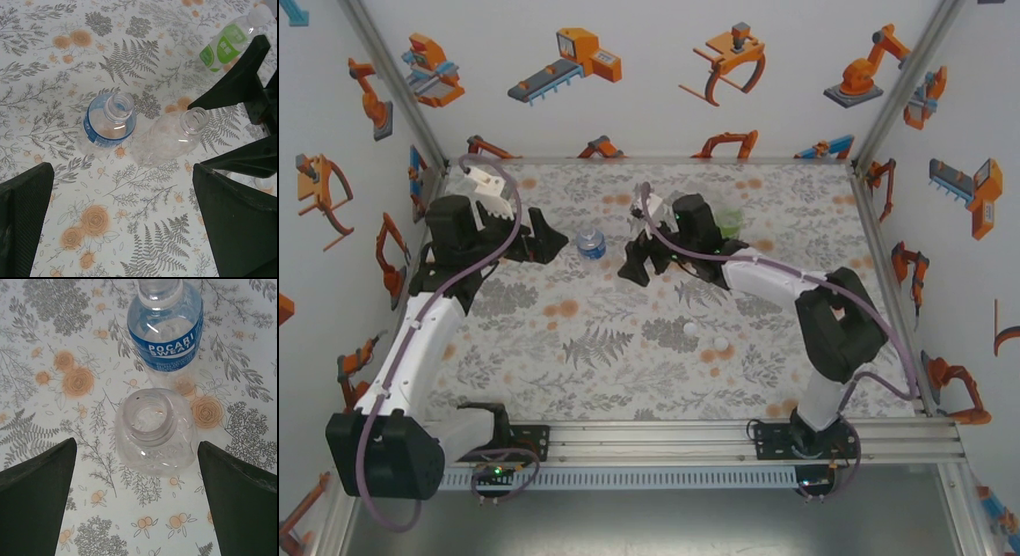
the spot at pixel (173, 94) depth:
0.479 m
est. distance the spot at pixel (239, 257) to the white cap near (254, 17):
0.439 m
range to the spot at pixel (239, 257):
0.091 m
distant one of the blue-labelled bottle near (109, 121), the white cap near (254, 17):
the white cap
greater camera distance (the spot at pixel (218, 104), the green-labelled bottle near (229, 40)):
the green-labelled bottle near (229, 40)
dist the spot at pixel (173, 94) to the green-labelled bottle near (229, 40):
0.143 m
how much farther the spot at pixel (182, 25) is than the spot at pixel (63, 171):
0.207 m
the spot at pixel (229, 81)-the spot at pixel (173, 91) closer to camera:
the spot at pixel (229, 81)
